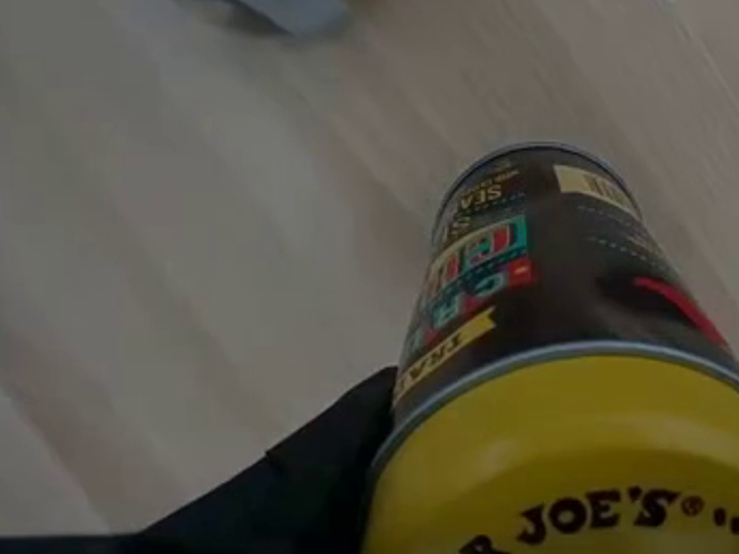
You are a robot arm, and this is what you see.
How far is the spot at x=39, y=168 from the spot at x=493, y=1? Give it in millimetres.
230 mm.
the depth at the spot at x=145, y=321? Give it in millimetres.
370 mm.
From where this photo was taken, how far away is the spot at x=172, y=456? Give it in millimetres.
380 mm.
